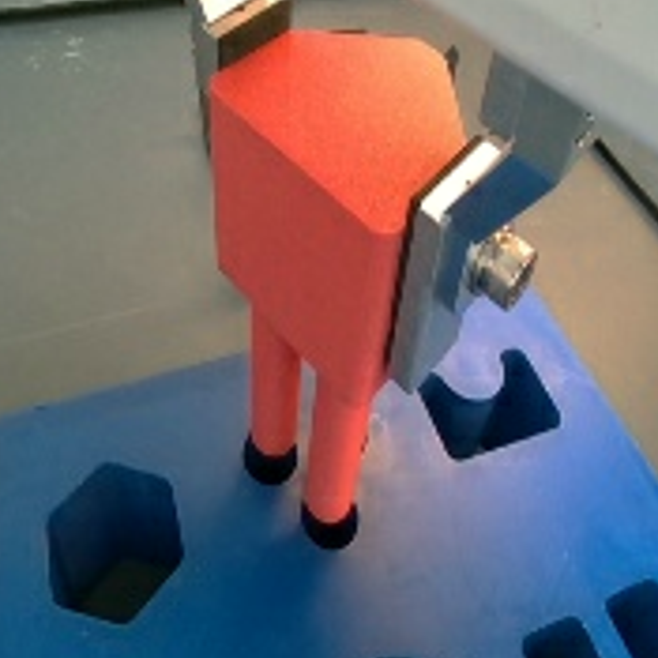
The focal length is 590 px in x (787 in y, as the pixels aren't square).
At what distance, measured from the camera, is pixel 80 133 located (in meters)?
0.37

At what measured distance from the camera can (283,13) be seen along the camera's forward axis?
13.9 cm

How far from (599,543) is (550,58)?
6.35 inches

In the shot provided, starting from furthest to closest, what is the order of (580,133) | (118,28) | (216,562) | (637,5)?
1. (118,28)
2. (216,562)
3. (580,133)
4. (637,5)

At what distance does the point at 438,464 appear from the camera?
20.9 centimetres

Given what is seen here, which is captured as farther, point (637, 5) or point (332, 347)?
point (332, 347)

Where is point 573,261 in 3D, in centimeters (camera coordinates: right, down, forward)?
(14.6, -3.0, 36.5)

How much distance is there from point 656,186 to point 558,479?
25.6cm

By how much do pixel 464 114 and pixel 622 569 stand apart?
0.984 feet

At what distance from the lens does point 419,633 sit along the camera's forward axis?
174 millimetres

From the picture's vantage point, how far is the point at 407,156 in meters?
0.12

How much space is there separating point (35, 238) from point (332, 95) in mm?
244

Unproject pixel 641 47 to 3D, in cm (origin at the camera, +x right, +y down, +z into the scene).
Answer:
(3.4, -2.3, 6.8)

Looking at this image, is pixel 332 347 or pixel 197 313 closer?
pixel 332 347

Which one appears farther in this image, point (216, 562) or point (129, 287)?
point (129, 287)

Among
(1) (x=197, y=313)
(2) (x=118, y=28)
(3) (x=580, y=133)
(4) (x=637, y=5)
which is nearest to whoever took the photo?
(4) (x=637, y=5)

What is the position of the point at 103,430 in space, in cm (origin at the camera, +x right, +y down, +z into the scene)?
(-7.7, 2.6, 19.6)

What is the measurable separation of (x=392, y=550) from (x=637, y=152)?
0.33 meters

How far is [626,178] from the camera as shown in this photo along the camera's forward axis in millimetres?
419

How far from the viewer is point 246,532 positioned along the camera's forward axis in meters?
0.18

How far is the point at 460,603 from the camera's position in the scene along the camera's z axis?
7.12 inches

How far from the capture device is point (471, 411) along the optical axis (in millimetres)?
231

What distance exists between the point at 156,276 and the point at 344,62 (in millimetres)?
199
